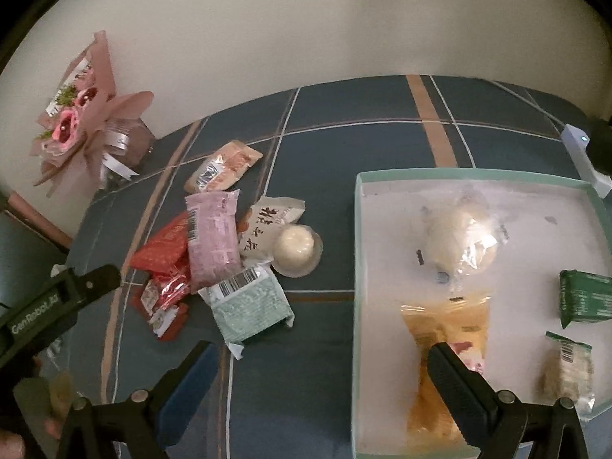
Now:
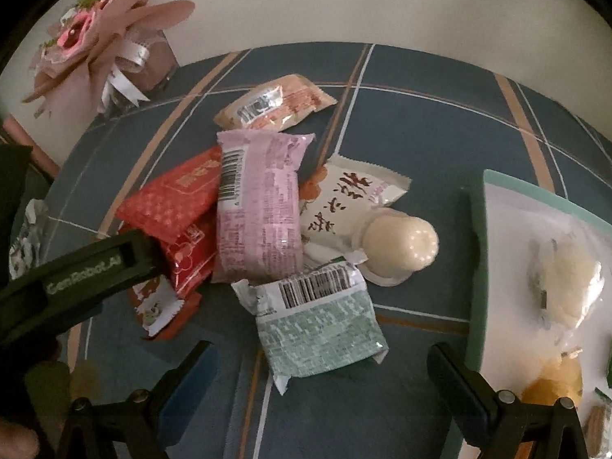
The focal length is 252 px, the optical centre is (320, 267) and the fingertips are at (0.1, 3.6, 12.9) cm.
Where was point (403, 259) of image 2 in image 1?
[288, 254]
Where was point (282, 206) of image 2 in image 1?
[222, 239]
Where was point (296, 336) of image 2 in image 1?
[232, 312]
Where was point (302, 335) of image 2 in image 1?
[235, 312]
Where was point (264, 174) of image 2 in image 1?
[209, 221]
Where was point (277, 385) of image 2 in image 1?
[231, 350]
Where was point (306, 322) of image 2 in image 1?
[236, 303]
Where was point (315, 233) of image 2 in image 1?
[248, 252]
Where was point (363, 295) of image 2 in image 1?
[266, 281]
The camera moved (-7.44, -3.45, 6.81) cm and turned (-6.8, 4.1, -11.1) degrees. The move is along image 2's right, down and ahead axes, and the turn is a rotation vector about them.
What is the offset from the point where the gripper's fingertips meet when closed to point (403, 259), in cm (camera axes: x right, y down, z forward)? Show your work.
In image 1: (288, 254)
Lens distortion: small
Without the rotation = (288, 254) rotated by (6.8, -4.1, 11.1) degrees = (275, 216)
Shift in x = 275 − 403 = -128 px
Pixels from centre = 275 − 320 = -45 px
Depth = (focal length × move right − pixels from centre × move ahead) ÷ shift = (252 × (-7.44) − (-45) × 6.81) ÷ (-128) = (-1874.88 − (-306.45)) ÷ (-128) = -1568.43 ÷ (-128) = 12.3 cm
Right of the camera ≈ 4.2 cm
Down from the camera ≈ -0.4 cm
Offset = (right, down, depth) − fingertips = (4.2, -0.4, 12.3) − (0.1, 3.6, 12.9) = (4.1, -4.0, -0.6) cm
If I closed now, would that point be between the fingertips? no
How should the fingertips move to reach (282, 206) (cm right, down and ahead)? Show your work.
In image 1: (222, 239)
Lens distortion: too large to triangulate
Depth ≈ 13.1 cm
Right of the camera = (x − centre x) × depth ÷ focal length = (282 − 320) × 13.1 ÷ 252 = -2.0 cm
Down from the camera = (y − centre y) × depth ÷ focal length = (206 − 267) × 13.1 ÷ 252 = -3.2 cm
Offset = (right, down, depth) − fingertips = (-2.0, -3.2, 13.1) − (0.1, 3.6, 12.9) = (-2.1, -6.8, 0.2) cm
If I closed now, would that point be between the fingertips? no
